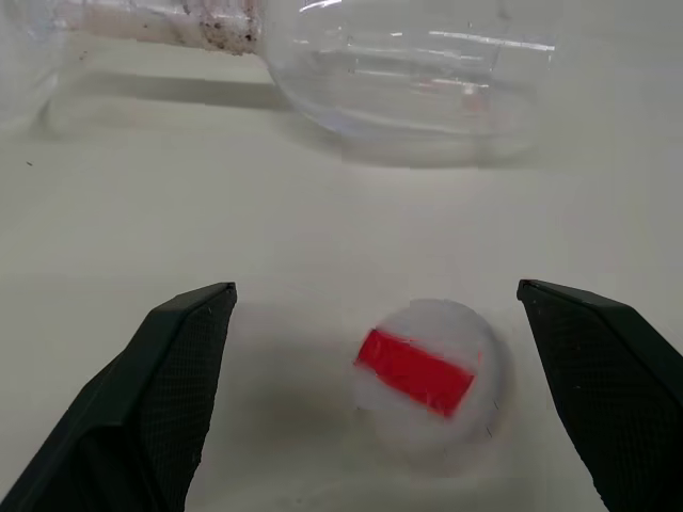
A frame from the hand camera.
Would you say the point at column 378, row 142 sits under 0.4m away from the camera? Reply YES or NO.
YES.
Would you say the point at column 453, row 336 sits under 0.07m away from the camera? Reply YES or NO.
NO.
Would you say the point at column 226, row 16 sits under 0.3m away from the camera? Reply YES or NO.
YES.
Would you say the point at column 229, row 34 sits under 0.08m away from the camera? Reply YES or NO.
NO.
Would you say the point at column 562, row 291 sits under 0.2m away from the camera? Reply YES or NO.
YES.
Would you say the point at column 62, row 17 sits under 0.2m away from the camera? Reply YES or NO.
YES.
